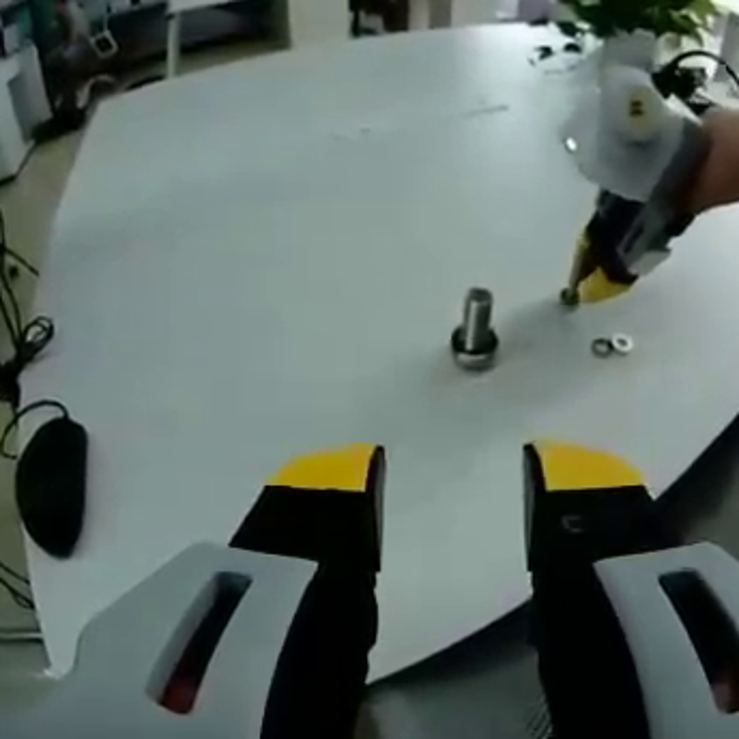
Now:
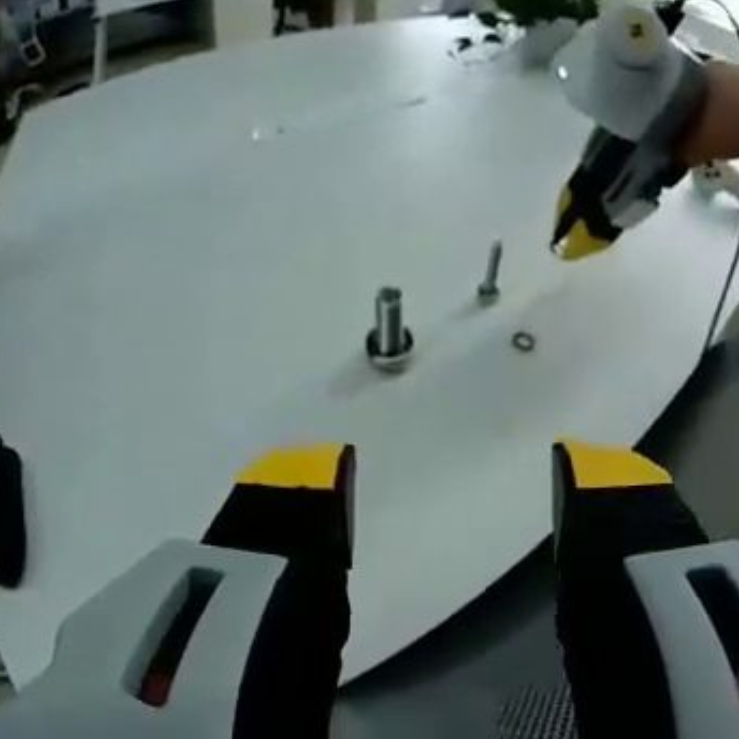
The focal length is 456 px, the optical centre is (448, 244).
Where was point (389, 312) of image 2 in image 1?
[478, 311]
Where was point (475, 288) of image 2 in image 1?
[558, 293]
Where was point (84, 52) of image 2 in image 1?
[157, 47]
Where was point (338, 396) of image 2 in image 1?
[419, 391]
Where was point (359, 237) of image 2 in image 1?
[445, 238]
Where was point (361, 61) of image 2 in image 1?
[440, 66]
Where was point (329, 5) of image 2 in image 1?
[405, 8]
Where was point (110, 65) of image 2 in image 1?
[184, 60]
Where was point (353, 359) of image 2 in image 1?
[437, 355]
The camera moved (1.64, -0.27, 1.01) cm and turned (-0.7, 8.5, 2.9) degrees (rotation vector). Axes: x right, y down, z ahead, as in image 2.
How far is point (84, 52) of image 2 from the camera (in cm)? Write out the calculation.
In image 1: (157, 47)
Lens distortion: too large to triangulate
Depth ≈ 338.8 cm
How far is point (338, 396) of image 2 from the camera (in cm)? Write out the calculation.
In image 1: (419, 391)
Lens distortion: too large to triangulate
Depth ≈ 30.4 cm
